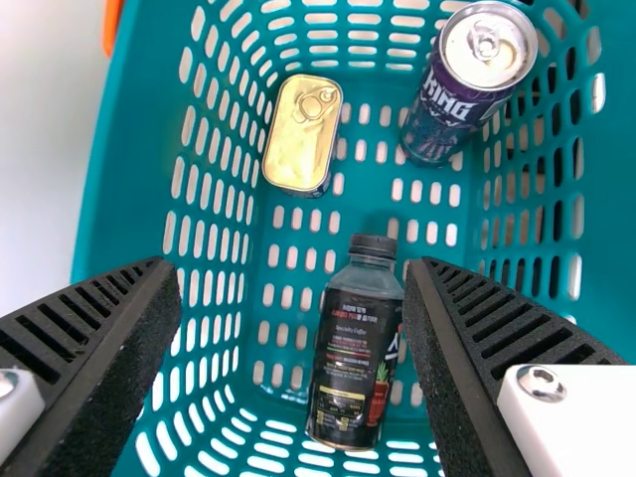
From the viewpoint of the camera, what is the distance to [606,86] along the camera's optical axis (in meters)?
0.203

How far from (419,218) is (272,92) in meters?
0.182

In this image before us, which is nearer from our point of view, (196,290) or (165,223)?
(165,223)

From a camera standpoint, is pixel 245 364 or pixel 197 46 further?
pixel 245 364

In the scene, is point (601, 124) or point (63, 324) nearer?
point (63, 324)

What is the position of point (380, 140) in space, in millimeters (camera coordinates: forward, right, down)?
(378, 60, -90)

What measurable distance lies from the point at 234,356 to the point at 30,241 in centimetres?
19.1

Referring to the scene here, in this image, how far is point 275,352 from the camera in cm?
36.5

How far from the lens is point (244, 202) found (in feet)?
1.096

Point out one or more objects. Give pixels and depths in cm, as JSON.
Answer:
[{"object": "dark coffee bottle", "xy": [357, 348], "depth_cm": 28.9}, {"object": "basket floor", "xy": [289, 253], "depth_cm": 37.3}]

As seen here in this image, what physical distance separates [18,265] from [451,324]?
13.74 inches

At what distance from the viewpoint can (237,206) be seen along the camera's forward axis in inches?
12.62

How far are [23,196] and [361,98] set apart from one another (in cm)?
30.7

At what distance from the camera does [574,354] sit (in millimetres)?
76

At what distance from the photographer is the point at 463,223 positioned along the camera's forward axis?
0.362m

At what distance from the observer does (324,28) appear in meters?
0.318

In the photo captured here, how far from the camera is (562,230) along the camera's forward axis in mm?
228

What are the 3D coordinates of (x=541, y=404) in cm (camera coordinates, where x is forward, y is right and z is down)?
(6.0, 3.5, 2.7)
